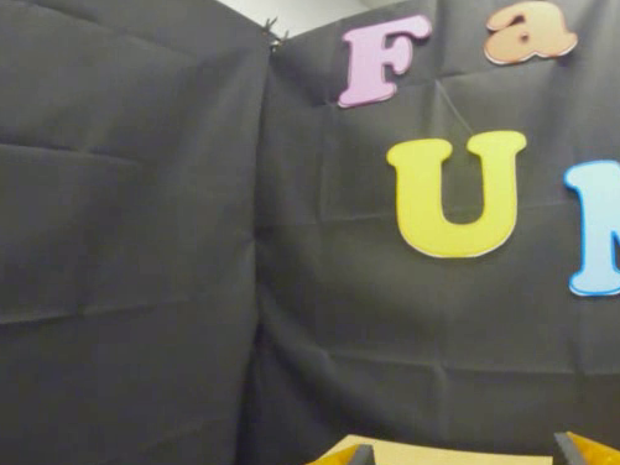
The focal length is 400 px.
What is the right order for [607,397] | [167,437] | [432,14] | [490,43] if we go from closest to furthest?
1. [607,397]
2. [167,437]
3. [490,43]
4. [432,14]

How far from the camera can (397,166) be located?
1.036m

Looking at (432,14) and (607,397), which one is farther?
(432,14)

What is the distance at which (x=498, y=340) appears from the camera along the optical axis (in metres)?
0.801

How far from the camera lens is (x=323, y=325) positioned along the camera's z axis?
3.549 ft

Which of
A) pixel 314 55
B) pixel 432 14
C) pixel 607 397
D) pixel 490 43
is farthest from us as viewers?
pixel 314 55

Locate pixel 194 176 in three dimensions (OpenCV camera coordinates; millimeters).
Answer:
(-344, -182, 1099)

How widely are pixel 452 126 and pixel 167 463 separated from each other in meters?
1.278

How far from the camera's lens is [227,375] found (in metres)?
1.054

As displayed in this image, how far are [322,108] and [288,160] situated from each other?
22.3 centimetres

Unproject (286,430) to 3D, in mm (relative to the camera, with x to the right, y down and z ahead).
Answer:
(-127, 700, 1115)

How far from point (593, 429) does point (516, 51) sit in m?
1.189

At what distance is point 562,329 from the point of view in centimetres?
70.7

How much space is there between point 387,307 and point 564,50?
3.196ft

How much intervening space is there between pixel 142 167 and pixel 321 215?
538 mm

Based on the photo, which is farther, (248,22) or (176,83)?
(248,22)

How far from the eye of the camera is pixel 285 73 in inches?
54.64

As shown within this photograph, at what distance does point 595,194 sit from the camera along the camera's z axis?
717 mm

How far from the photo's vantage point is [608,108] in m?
0.727

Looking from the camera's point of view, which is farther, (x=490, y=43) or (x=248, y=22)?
(x=248, y=22)

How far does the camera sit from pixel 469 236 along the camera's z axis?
0.902m

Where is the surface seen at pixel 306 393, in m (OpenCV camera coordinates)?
(-0.042, 0.537, 1.090)

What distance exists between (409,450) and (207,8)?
1.670 metres
